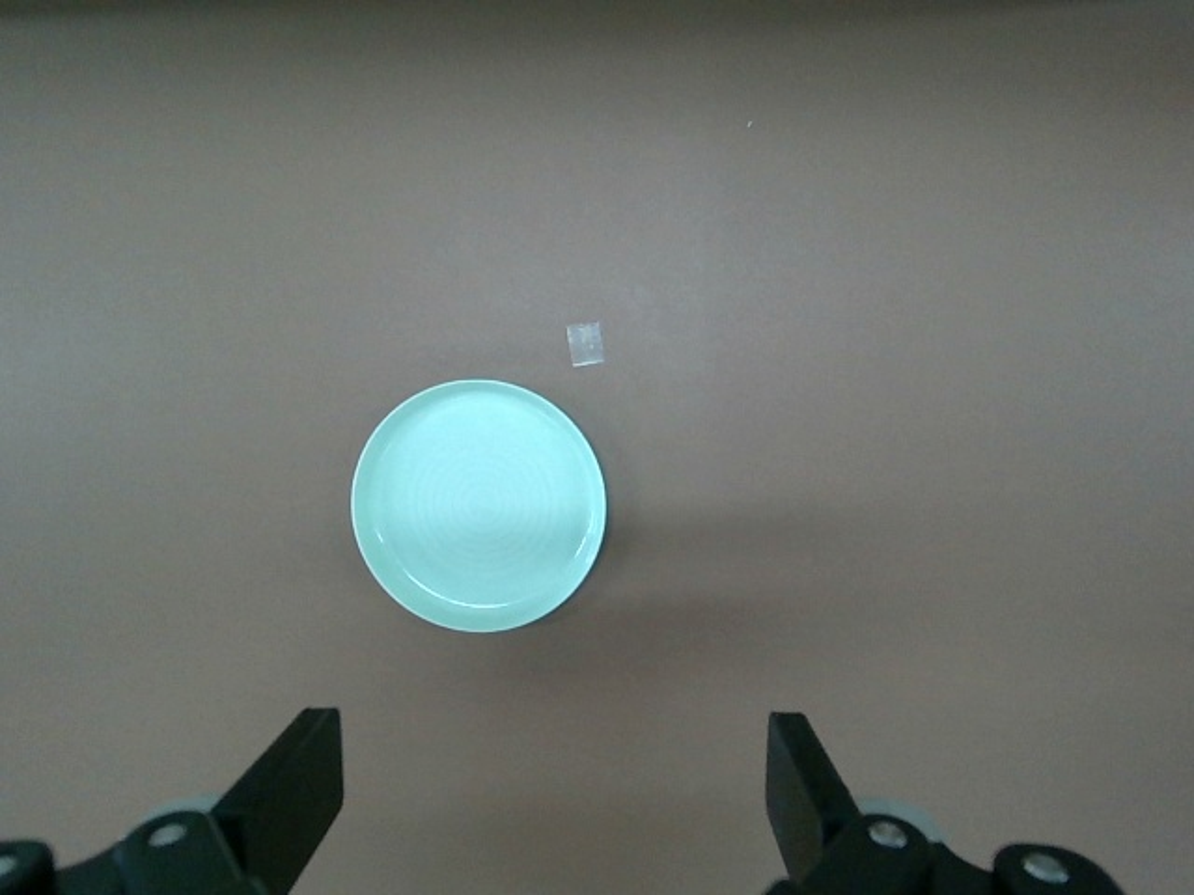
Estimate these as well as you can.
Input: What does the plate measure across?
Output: Approximately 18.4 cm
